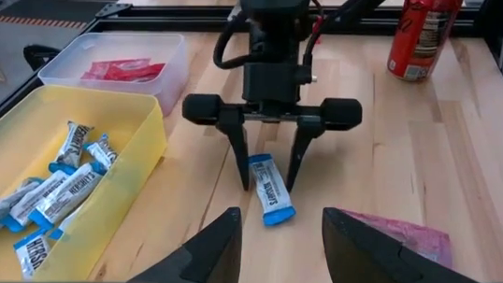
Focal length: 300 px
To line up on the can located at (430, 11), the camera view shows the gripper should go up.
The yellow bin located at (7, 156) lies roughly 41.5 centimeters from the fingertips.
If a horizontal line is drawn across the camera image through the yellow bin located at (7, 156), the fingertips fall below it.
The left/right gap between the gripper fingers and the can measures 20.2 centimeters right.
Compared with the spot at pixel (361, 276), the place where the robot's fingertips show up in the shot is higher.
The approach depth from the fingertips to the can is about 31.2 centimeters.
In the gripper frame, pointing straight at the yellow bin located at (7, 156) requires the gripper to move down.
